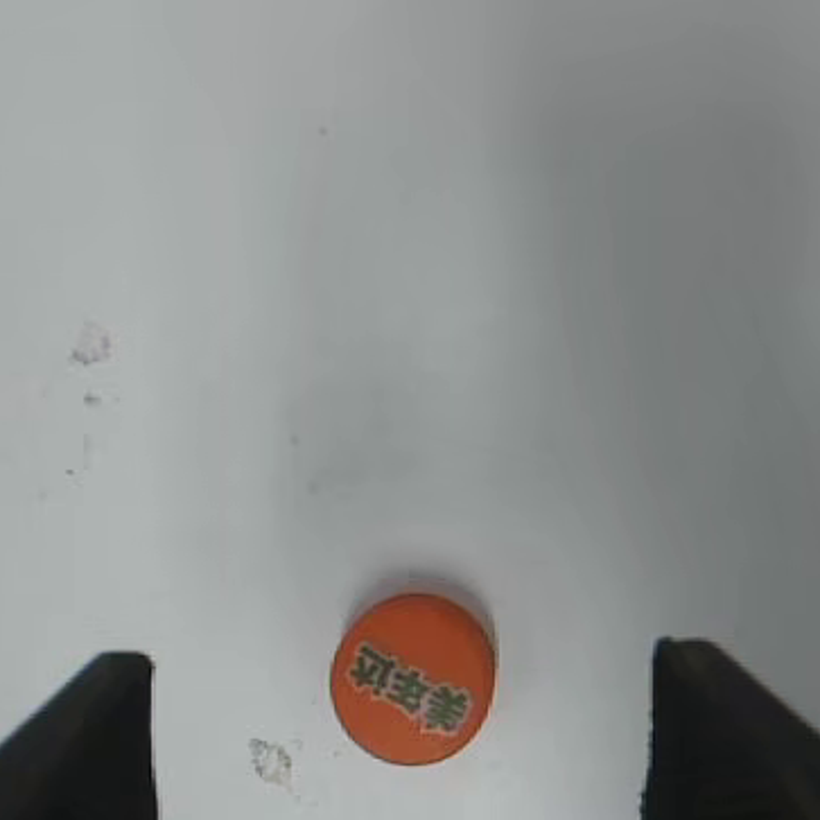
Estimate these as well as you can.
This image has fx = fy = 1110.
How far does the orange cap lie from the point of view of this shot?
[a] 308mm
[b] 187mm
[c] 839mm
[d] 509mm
b
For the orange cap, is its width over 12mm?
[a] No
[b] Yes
b
